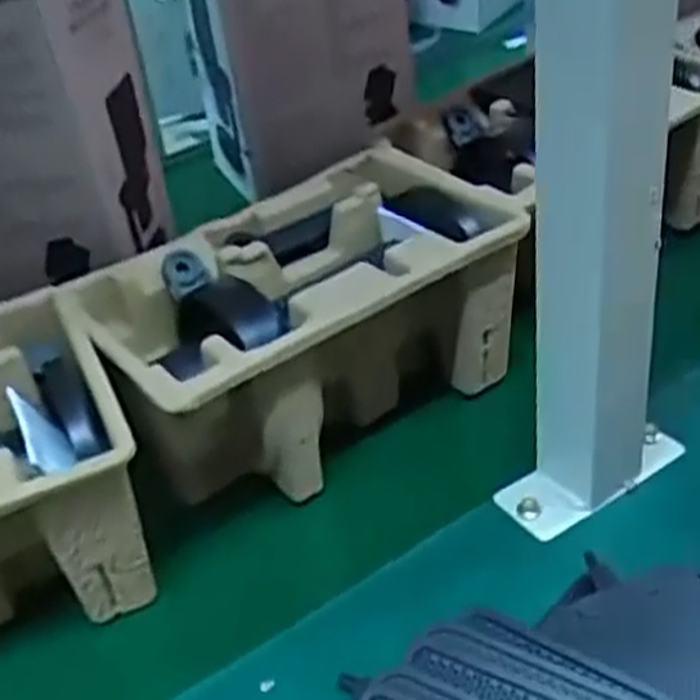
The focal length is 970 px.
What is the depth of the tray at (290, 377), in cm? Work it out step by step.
Endpoints: (120, 399), (529, 215)
Physical size ≈ 24.8 cm
Apparent size = √((529 − 120)² + (399 − 215)²) = 448 px
Distance = focal length × physical size / apparent size = 970 × 24.8 / 448 = 53.7 cm
